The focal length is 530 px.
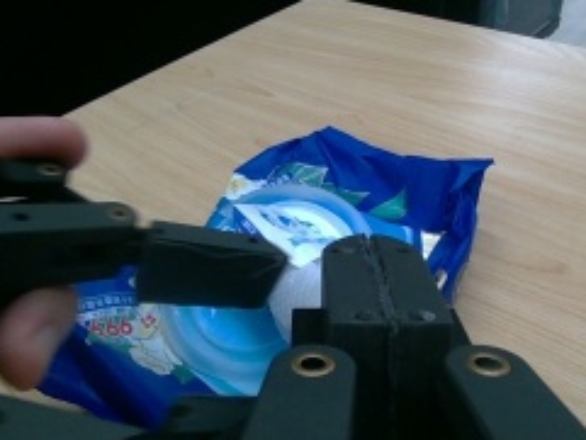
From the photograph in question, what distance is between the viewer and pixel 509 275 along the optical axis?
0.247 metres

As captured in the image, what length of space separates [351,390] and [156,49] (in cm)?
113.0

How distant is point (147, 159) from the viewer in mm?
369

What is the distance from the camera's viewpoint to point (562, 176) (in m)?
0.299

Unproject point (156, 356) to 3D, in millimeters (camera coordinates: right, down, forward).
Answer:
(-51, 52, 201)

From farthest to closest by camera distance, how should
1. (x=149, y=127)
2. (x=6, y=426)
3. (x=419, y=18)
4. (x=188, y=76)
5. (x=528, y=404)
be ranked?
1. (x=419, y=18)
2. (x=188, y=76)
3. (x=149, y=127)
4. (x=6, y=426)
5. (x=528, y=404)

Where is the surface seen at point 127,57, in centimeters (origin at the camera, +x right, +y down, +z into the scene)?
(-31.5, -31.1, 104.9)

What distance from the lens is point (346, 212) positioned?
246 millimetres

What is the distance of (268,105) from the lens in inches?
15.97

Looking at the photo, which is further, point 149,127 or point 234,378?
point 149,127

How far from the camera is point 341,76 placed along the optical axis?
1.405 ft

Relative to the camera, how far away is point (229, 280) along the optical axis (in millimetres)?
152

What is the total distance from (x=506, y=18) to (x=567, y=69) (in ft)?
4.466

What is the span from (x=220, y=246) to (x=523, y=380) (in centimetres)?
9.5

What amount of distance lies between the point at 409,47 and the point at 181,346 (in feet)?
1.146

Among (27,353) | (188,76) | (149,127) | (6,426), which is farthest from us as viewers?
(188,76)

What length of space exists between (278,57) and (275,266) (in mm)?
355

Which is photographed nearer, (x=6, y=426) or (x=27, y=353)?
(x=6, y=426)

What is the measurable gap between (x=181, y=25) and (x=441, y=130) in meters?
0.912

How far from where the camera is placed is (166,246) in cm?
13.8

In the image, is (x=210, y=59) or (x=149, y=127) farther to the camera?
(x=210, y=59)

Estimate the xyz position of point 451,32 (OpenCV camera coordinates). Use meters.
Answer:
(0.140, -0.165, 0.468)

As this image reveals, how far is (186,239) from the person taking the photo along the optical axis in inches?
5.56
